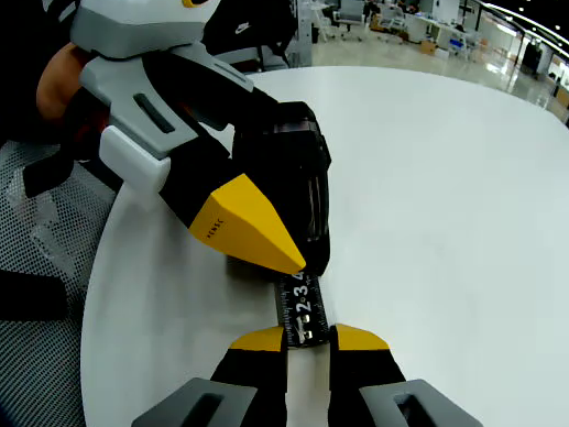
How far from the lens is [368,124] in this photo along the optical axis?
9.20 inches

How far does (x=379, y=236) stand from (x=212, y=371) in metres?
0.145

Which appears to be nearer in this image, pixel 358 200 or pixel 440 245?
pixel 440 245

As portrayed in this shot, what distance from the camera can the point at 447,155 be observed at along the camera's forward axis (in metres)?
0.195

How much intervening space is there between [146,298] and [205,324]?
55 mm

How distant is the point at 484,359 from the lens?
0.088 metres

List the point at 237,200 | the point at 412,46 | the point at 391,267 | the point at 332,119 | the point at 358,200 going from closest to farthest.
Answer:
the point at 237,200, the point at 391,267, the point at 358,200, the point at 332,119, the point at 412,46

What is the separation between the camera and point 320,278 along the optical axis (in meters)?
0.144

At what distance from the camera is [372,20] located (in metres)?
2.975

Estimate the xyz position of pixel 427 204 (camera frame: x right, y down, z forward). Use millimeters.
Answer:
(116, -8, 165)

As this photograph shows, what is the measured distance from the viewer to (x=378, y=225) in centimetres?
16.1

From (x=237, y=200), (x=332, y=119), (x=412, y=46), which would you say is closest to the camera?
(x=237, y=200)

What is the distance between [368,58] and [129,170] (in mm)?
3214

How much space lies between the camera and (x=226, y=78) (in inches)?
4.99

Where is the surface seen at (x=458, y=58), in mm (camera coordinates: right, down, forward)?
(2996, -2810, 2583)

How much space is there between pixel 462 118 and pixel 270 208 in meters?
0.324

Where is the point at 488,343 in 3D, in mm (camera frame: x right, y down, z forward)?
(134, 91, 93)

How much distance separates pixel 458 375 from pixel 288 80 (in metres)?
0.426

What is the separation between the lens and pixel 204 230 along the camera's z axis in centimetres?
9.2

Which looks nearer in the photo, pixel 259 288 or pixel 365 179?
pixel 259 288

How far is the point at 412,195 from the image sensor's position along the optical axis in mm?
172

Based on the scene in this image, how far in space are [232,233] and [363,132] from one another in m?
0.194

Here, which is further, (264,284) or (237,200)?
(264,284)
